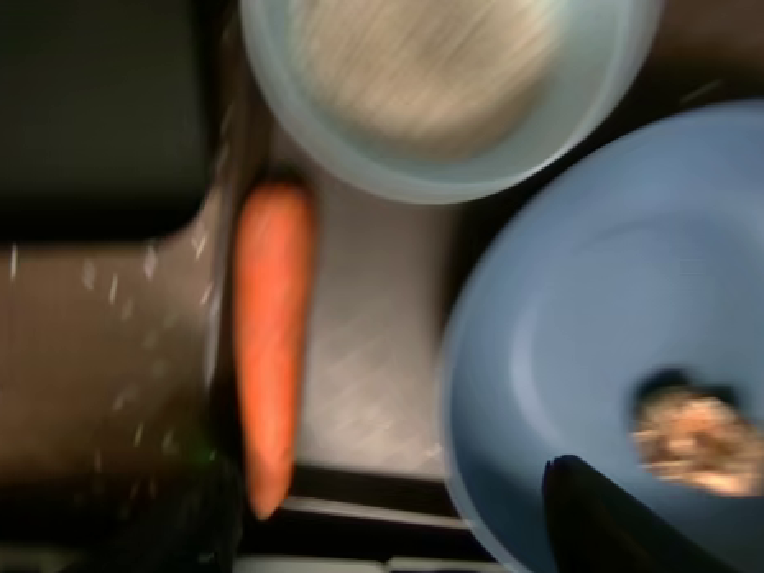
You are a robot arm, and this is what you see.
> How would you describe where the carrot near 278,224 is, relative to the fingers, on all three gripper axes? Reply in plain English.
Measured from the fingertips in the gripper frame, the carrot near 278,224 lies 4.3 centimetres left, 0.8 centimetres up and 12.1 centimetres forward.
> Quick one: fingertip distance to the blue bowl near 705,260? Reply in plain English.
Distance from the claw tips to the blue bowl near 705,260 is estimated at 20.2 centimetres.
